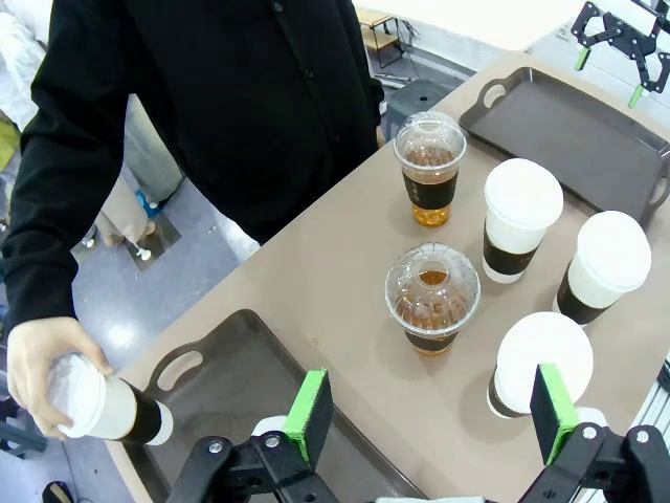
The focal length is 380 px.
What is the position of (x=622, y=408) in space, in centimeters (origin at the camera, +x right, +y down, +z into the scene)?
(37.0, 19.4, 35.9)

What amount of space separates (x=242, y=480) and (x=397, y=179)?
1.916 feet

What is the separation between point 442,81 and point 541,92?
1739 millimetres

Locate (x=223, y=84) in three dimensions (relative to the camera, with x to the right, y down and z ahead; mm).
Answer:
(-154, -239, 473)

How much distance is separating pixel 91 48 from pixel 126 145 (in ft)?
4.998

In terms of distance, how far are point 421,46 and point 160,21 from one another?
2385mm

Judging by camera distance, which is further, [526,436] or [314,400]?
[526,436]

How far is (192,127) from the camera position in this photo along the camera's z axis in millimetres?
512

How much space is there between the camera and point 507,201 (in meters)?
0.365

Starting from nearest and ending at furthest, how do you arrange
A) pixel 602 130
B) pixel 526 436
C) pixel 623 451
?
pixel 623 451 < pixel 526 436 < pixel 602 130

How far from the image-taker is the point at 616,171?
53.4 centimetres

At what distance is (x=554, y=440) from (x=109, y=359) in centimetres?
198.3

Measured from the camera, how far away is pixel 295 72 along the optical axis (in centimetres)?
51.5

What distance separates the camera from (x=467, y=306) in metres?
0.334

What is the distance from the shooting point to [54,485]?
1172 millimetres

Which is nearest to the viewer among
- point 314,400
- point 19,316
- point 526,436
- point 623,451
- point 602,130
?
point 623,451

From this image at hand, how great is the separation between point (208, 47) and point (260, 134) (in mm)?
162

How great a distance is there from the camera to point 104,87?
1.269ft

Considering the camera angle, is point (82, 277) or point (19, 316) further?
point (82, 277)

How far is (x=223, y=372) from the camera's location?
50.7cm

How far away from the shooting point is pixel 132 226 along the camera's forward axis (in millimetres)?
1785

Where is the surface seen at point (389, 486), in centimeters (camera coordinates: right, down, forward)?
(6.5, 27.0, 38.7)
